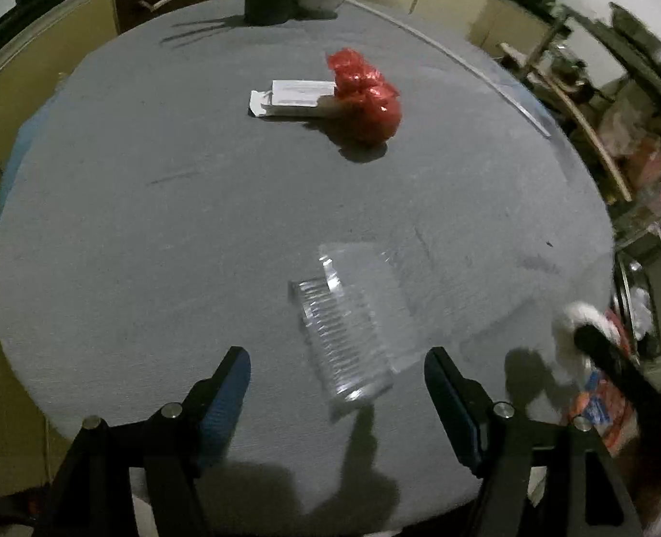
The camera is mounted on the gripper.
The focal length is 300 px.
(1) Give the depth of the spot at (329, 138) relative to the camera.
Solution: 24.9 cm
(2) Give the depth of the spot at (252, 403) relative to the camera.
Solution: 15.8 cm
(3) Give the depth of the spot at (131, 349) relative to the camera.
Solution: 15.4 cm
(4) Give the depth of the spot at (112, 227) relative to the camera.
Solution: 18.1 cm
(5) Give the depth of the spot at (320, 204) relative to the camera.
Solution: 21.9 cm
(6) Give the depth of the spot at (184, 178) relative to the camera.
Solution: 20.8 cm
